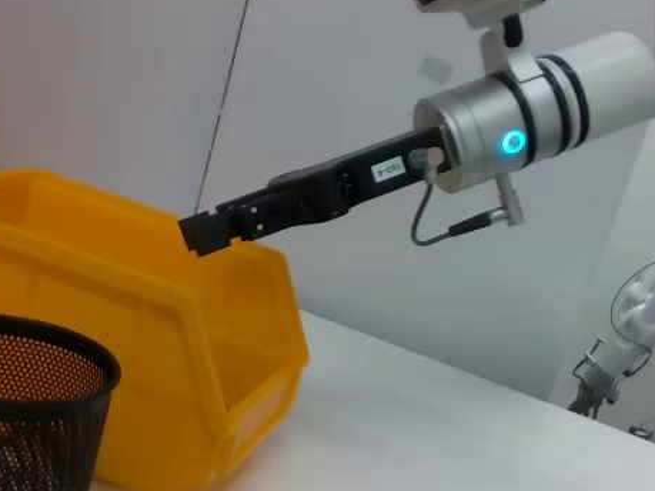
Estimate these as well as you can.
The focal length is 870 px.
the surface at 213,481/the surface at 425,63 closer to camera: The surface at 213,481
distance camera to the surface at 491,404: 0.740 m
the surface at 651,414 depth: 2.324 m
